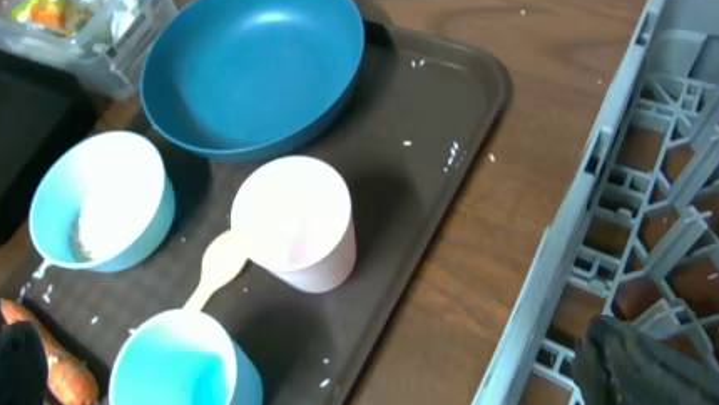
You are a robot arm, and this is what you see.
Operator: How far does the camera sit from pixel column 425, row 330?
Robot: 14.9 in
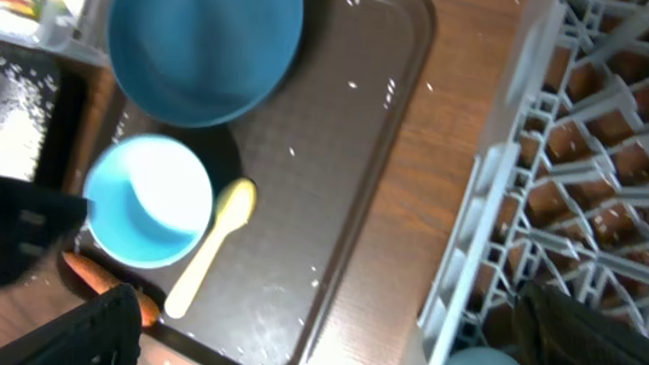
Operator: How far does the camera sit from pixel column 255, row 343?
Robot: 15.2 in
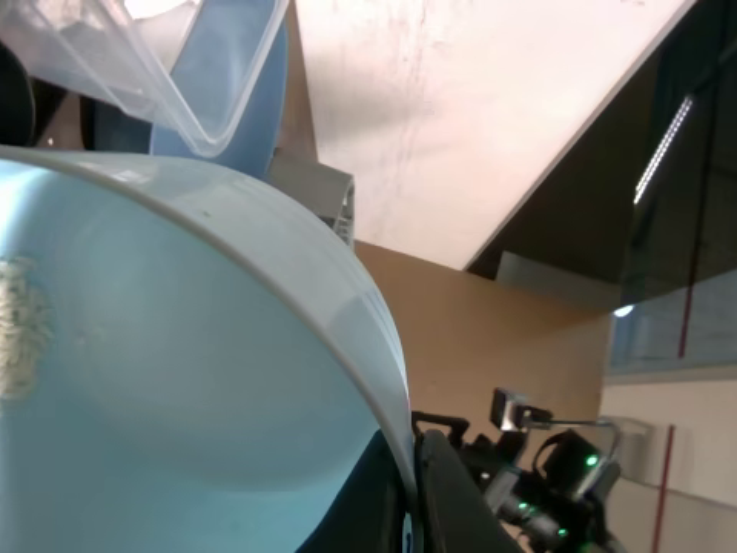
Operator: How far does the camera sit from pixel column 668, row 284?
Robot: 105.4 in
